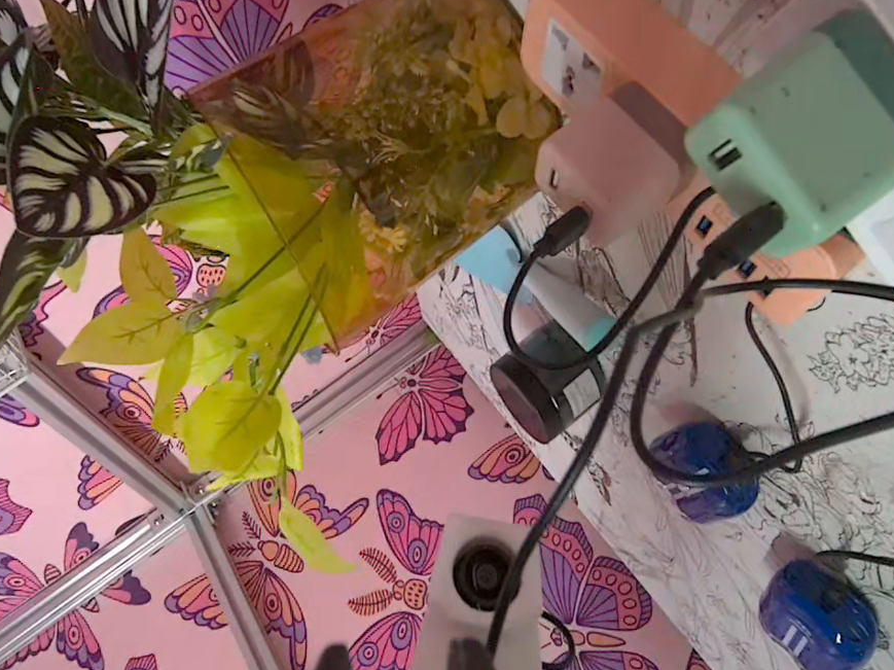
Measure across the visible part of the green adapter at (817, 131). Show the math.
True span ≈ 3.9 cm
Edges: (767, 66), (871, 203)
Span in the image = √((871 − 767)² + (203 − 66)²) = 172 px
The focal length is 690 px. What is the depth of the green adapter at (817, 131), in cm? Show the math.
Distance = focal length × true span ÷ span in the image = 690 × 3.9 ÷ 172 = 15.6 cm
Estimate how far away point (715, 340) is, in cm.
37.0
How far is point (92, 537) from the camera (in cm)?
88.8
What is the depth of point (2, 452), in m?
0.718
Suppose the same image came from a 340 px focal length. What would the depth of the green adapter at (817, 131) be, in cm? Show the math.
Distance = focal length × true span ÷ span in the image = 340 × 3.9 ÷ 172 = 7.7 cm
